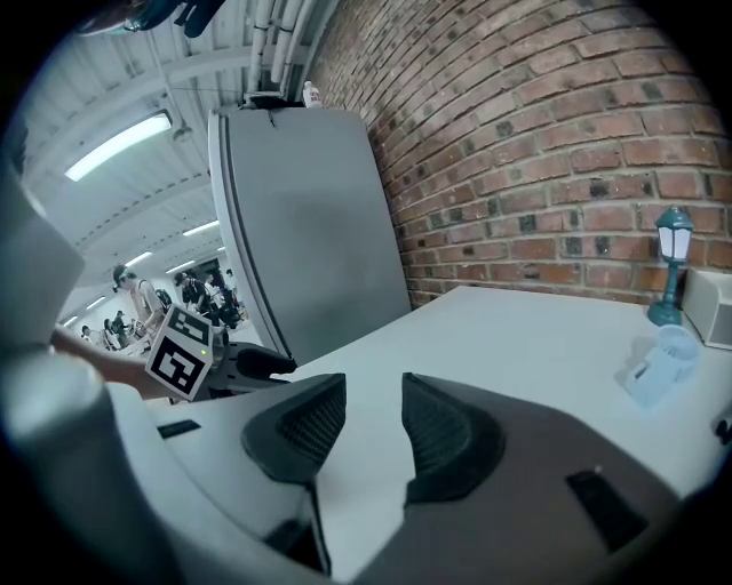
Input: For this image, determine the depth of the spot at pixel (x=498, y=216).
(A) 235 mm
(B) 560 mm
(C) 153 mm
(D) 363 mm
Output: (D)
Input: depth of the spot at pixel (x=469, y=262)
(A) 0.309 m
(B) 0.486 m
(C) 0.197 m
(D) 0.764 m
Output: (B)
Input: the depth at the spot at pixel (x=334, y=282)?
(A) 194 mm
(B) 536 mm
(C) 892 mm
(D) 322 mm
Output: (B)
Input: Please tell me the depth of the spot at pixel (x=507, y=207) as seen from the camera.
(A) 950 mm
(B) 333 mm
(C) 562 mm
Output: (B)
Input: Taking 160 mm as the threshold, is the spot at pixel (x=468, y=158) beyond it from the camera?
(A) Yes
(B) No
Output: (A)
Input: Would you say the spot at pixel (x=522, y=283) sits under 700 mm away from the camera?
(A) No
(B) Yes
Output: (B)
